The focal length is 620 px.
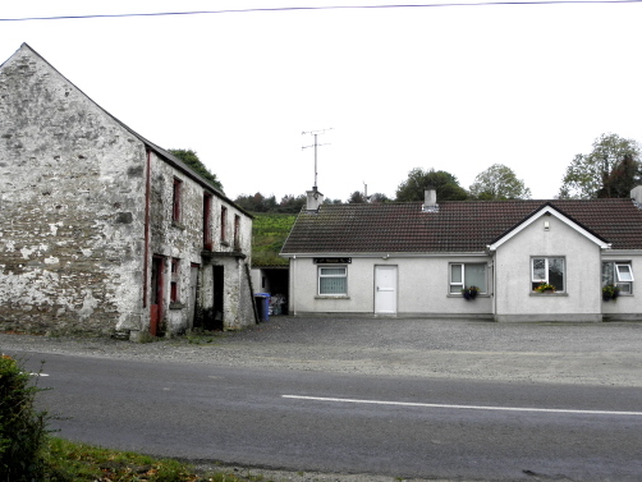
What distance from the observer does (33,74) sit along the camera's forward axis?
18.1m

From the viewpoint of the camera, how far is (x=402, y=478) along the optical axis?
211 inches

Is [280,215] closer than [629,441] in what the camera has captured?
No

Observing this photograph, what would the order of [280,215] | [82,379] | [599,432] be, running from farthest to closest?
[280,215], [82,379], [599,432]

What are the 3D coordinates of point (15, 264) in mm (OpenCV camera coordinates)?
(-8857, 673, 17786)

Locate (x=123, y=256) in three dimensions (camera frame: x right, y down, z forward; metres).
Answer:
(-5.59, 0.44, 17.36)

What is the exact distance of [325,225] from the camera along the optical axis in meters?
30.8

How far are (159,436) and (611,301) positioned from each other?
25.1 meters

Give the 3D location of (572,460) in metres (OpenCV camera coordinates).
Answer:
(2.42, 2.12, 5.89)

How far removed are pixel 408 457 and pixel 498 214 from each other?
26.2 meters

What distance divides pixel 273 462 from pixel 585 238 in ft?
74.7

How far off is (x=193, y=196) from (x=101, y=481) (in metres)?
18.0

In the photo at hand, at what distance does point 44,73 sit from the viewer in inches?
714

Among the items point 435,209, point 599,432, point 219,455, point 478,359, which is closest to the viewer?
point 219,455

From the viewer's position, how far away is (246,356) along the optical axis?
1470 cm

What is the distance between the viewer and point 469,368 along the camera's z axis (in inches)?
513

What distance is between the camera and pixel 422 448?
626cm

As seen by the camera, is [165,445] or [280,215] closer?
[165,445]

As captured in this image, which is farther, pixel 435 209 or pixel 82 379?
pixel 435 209

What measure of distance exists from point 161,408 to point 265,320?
735 inches

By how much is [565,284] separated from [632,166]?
150ft

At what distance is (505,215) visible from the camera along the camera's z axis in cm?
3059

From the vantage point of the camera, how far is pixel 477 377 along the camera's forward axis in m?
11.6
